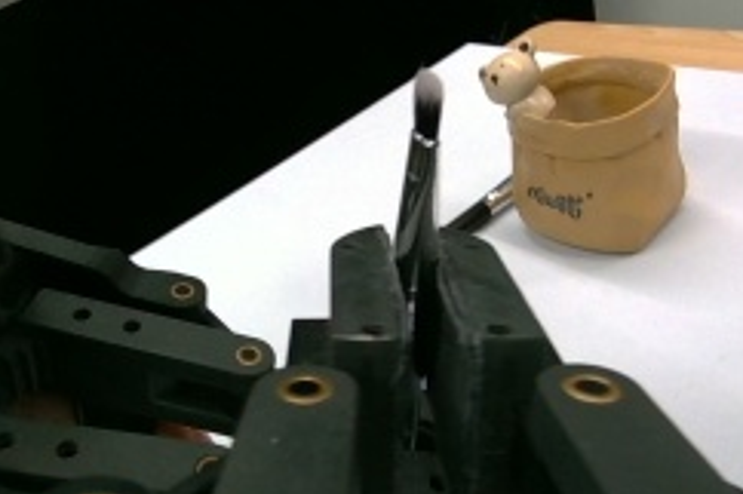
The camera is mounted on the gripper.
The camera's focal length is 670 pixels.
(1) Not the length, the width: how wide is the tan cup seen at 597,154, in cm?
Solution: 7.4 cm
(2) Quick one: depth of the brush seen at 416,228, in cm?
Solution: 10.5 cm
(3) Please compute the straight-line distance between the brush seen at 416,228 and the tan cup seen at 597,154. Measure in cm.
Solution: 22.3 cm
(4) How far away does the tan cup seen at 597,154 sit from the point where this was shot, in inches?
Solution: 11.8 in
